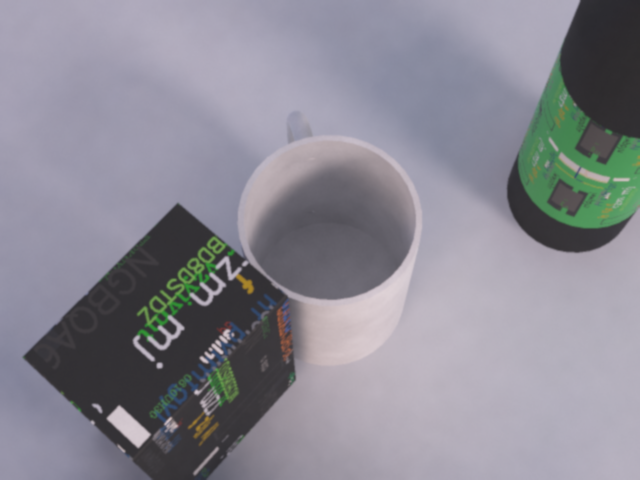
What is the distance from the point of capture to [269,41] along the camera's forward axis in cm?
66.6

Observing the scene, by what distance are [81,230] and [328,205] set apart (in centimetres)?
15.1

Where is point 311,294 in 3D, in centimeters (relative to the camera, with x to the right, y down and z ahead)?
(-0.5, 3.2, 60.1)

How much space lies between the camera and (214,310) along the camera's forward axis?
0.438 meters

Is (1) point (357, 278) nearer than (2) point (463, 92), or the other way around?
(1) point (357, 278)

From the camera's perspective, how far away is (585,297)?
604 mm

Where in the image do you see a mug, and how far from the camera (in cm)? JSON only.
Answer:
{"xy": [333, 240], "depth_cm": 61.3}

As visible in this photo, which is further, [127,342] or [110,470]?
[110,470]

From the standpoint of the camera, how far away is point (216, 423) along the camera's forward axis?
49.4 centimetres

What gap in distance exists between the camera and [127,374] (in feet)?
1.403

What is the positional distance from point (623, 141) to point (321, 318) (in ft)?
0.542

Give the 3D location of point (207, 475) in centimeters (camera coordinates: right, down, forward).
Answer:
(-6.1, 12.8, 56.1)

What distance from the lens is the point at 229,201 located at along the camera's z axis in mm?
626

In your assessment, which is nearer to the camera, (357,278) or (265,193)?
(265,193)

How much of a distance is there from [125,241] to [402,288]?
0.612 ft

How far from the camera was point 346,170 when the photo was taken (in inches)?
21.46

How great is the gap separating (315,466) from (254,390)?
0.264 feet

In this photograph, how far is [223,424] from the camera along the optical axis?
19.99 inches
